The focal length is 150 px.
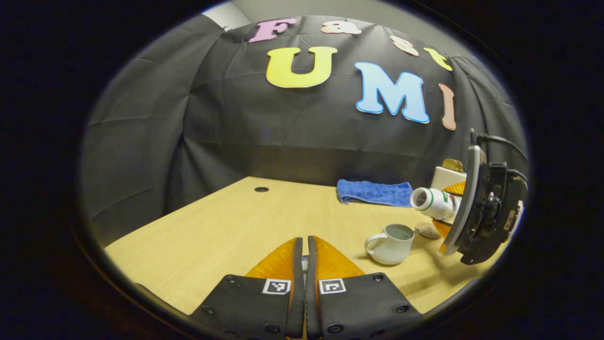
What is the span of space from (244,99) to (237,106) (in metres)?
0.052

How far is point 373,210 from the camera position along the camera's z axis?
0.469 m

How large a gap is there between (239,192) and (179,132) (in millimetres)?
507

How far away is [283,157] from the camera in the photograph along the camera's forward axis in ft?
2.276

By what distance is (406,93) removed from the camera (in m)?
0.522

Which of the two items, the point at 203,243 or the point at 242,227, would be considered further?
the point at 242,227

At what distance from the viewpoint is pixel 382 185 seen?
0.641m

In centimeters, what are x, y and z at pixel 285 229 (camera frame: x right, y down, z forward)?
(-4.8, 14.9, 33.3)

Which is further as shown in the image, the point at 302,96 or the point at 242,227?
the point at 302,96

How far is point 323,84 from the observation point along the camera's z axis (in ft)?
1.938

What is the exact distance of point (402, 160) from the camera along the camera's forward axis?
2.022 feet

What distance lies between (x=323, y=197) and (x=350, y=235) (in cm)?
26.3

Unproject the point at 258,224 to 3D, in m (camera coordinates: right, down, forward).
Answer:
(-0.116, 0.141, 0.343)

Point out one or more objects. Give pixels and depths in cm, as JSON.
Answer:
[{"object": "wood-grain counter", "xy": [226, 231], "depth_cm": 28.6}]

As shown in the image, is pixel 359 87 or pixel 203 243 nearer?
pixel 203 243

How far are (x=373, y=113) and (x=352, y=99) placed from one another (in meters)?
0.119

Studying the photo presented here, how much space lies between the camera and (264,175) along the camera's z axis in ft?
2.451

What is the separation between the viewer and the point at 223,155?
0.692 metres
